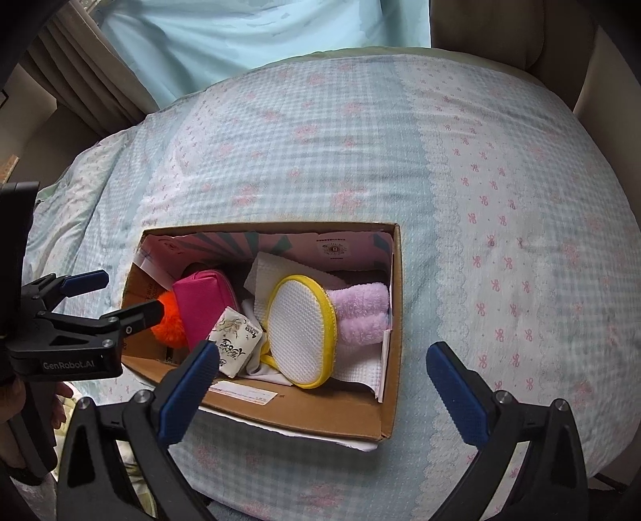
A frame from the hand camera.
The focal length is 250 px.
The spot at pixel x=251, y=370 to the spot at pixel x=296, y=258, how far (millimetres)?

134 millimetres.

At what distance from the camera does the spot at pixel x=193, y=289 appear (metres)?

0.245 metres.

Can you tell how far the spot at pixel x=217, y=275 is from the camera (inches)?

10.0 inches.

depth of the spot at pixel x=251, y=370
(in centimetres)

25.1 centimetres.

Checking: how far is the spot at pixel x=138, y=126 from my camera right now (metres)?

0.639 metres.

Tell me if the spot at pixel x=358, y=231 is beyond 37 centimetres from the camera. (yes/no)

No.

